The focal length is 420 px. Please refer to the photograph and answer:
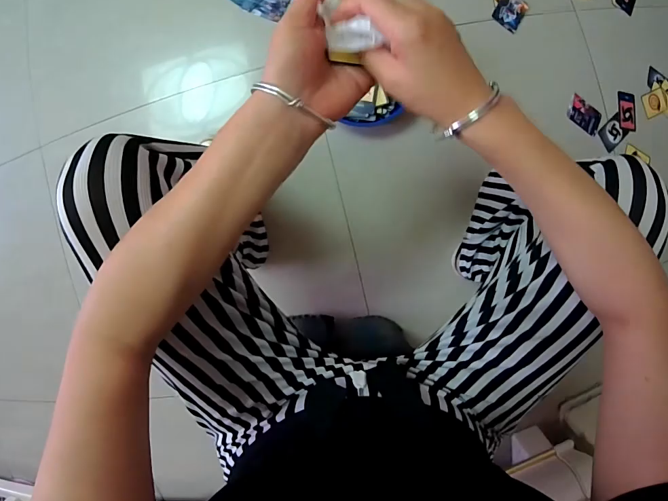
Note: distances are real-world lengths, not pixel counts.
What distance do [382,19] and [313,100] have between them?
73mm

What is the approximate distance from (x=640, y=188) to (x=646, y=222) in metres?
0.030

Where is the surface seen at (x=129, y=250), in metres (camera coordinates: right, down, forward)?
(-0.143, 0.002, 0.268)

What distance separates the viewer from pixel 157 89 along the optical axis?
70.2 centimetres

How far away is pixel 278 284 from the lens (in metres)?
0.756

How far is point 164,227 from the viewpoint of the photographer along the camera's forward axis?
26.7 cm

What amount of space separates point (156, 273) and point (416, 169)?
0.559 metres

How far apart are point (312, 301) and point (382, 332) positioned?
15.2 cm

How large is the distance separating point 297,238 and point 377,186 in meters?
0.170

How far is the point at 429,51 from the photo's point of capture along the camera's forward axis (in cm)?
23.5

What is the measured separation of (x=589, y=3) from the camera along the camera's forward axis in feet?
2.173

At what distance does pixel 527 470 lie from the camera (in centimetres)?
62.6

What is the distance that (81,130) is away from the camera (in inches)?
28.49

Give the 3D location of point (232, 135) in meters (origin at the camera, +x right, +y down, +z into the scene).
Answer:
(-0.068, -0.077, 0.269)

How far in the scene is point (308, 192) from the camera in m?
0.730

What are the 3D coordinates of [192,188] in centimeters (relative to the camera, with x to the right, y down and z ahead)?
(-9.7, -4.2, 27.2)

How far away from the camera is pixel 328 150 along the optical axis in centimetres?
71.2
